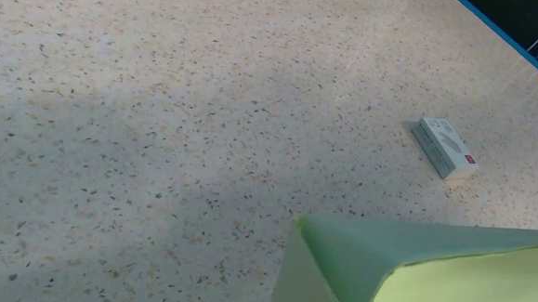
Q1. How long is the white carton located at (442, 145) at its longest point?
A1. I'd put the white carton located at (442, 145) at 6.0 centimeters.

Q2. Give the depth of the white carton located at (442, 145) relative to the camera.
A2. About 29.0 centimeters from the camera.

